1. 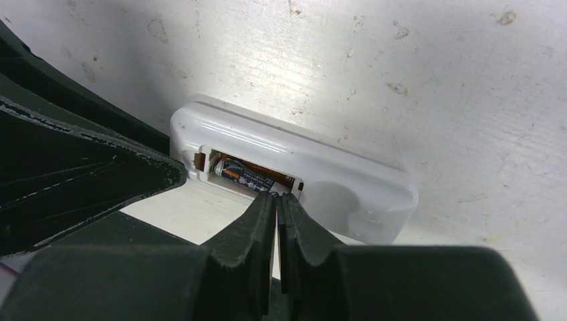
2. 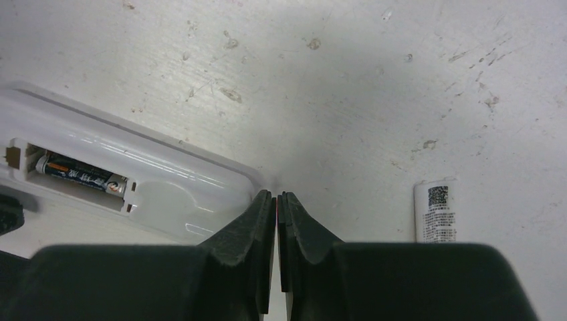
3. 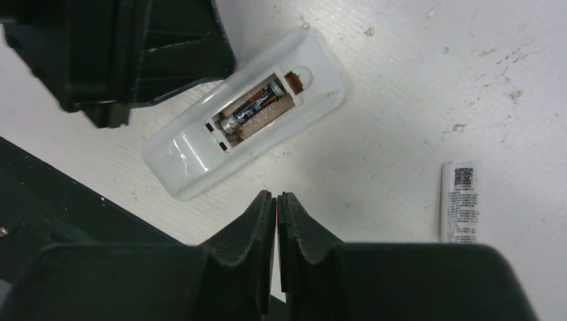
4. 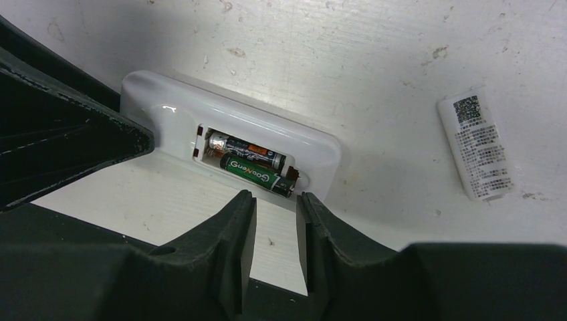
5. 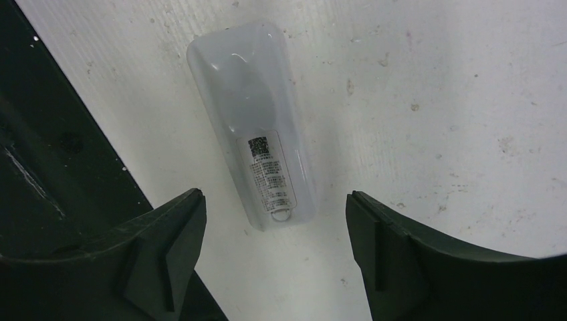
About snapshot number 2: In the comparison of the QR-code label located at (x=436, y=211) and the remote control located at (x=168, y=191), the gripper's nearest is the remote control.
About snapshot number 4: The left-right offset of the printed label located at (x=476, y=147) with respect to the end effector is 4.0 in right.
